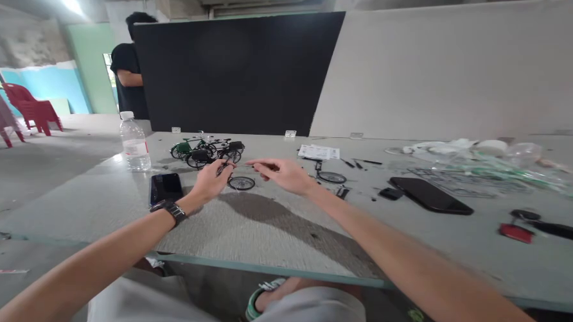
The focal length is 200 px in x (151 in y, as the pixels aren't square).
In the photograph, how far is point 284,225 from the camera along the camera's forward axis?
1.293 feet

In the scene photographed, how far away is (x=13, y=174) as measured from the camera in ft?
3.689

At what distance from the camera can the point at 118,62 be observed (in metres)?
0.905

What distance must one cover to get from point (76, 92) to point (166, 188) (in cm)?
643.8

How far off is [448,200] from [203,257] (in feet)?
1.808

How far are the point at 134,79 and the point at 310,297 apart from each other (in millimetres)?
1447

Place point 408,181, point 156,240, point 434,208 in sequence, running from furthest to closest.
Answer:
1. point 408,181
2. point 434,208
3. point 156,240

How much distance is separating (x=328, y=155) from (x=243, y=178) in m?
0.390

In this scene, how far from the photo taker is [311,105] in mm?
983

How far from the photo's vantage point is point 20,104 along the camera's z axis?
196.5 centimetres

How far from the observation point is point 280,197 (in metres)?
0.488

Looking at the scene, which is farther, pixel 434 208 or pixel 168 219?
pixel 434 208

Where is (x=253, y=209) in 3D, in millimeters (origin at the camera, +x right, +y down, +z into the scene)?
(-65, 134, 420)

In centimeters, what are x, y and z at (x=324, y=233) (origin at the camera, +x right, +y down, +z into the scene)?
(6.0, 16.8, 40.3)

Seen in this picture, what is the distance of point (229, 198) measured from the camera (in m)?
0.437

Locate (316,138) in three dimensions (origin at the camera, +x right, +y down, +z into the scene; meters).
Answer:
(0.125, -0.142, 1.060)

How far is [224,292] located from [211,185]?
34.08 inches

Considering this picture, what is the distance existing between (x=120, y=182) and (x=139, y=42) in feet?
2.707

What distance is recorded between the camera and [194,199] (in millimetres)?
331

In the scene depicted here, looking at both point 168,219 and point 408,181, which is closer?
point 168,219

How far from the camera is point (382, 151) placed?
95.3 centimetres

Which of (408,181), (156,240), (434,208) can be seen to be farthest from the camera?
(408,181)
